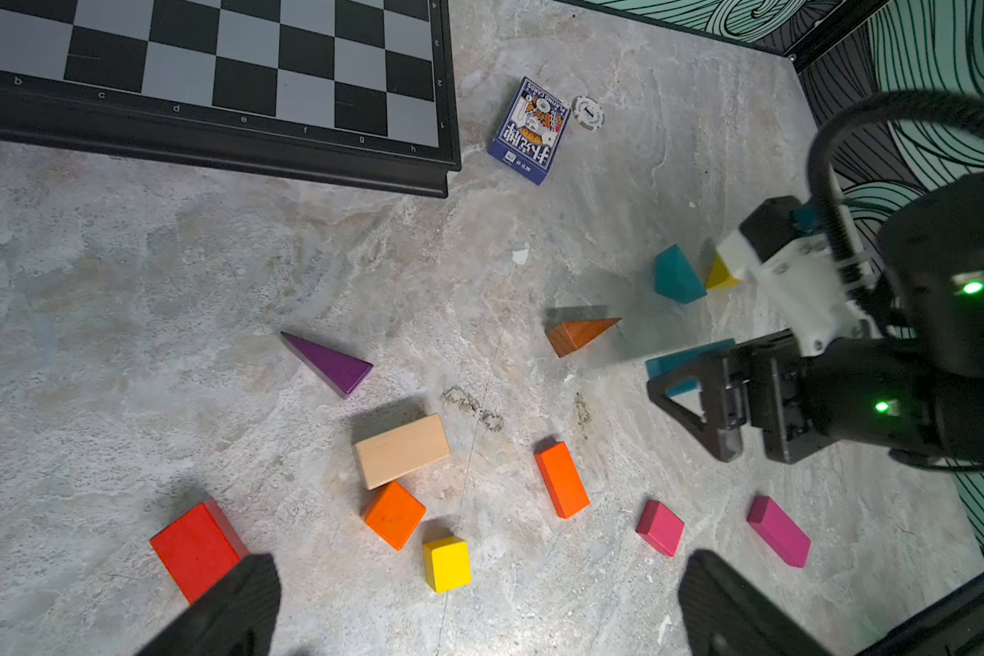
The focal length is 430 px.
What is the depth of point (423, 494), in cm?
30.6
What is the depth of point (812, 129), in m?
0.62
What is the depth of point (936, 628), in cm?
44.3
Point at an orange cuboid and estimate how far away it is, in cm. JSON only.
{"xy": [560, 479], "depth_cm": 33.2}
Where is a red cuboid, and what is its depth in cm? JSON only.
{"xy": [197, 547], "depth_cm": 23.0}
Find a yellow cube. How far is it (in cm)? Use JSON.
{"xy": [447, 562], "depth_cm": 27.6}
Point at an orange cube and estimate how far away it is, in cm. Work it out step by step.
Position in the image: (394, 514)
Endpoints: (373, 496), (415, 530)
Size in pixels = √((415 − 373)² + (530 − 496)²) = 54 px
Actual size ≈ 3.4 cm
Depth = focal length × actual size ÷ size in pixels = 430 × 3.4 ÷ 54 = 27.1 cm
